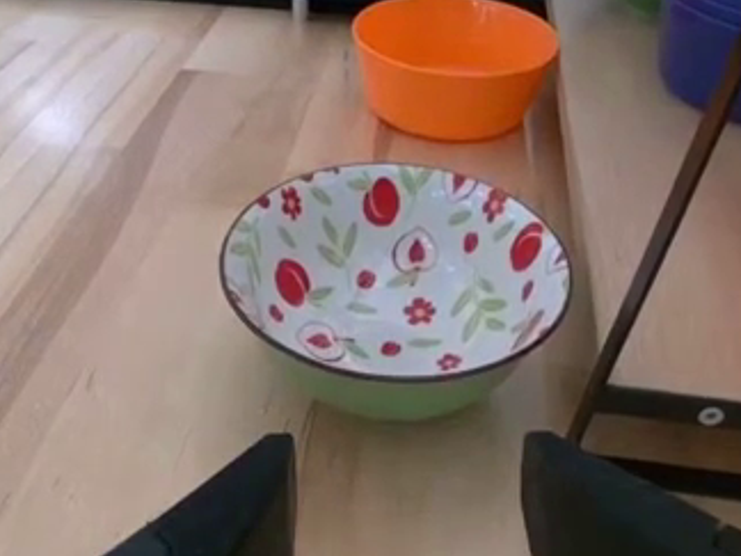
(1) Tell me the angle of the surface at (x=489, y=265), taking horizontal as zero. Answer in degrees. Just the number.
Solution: 62
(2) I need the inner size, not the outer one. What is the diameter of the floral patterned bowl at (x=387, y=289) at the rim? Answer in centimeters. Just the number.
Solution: 11.1
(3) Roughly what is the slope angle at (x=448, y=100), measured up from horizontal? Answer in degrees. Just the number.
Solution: 78
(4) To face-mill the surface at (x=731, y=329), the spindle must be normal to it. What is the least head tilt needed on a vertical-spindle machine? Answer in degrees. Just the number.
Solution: 0
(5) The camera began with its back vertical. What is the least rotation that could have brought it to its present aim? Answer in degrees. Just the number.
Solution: 39
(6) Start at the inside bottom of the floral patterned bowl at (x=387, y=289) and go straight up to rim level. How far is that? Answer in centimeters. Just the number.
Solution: 4.5
